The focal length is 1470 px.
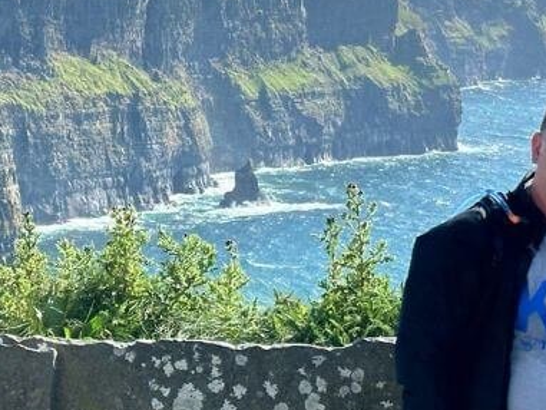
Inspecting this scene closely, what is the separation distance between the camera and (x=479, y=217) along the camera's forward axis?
4630 mm

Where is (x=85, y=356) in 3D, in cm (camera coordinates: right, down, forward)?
(-65, 52, 503)

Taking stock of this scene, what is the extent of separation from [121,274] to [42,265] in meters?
0.40

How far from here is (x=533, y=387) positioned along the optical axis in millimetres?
4584

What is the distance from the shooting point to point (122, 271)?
6.03m

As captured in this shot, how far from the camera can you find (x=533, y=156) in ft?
15.7

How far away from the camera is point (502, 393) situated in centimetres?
455

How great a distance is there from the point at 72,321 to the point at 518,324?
6.58 ft

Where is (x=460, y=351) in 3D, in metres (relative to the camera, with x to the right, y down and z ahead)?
(0.58, 0.46, 4.60)

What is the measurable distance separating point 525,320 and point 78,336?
193 cm

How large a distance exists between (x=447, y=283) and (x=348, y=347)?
66cm

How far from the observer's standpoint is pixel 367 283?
602 cm

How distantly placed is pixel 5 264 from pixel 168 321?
0.83 meters

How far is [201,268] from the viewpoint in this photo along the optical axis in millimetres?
6140

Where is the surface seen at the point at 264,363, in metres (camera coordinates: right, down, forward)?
(-0.03, 0.54, 5.04)

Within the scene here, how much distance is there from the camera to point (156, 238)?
6.86 m

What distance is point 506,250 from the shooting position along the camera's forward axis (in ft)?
15.2
